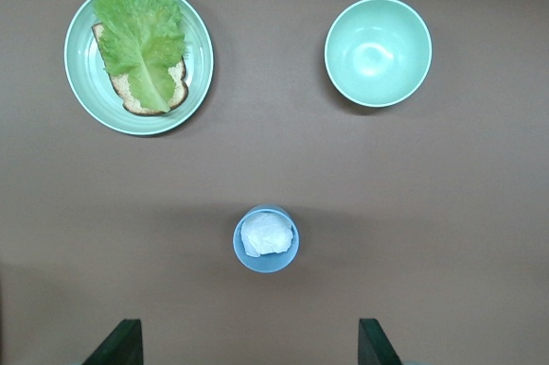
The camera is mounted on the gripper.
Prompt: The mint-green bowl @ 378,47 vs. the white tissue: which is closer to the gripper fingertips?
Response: the white tissue

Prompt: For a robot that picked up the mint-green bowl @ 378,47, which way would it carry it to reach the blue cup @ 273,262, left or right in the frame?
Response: left

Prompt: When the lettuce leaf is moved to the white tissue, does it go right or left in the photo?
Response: right

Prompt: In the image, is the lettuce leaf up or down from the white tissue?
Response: up

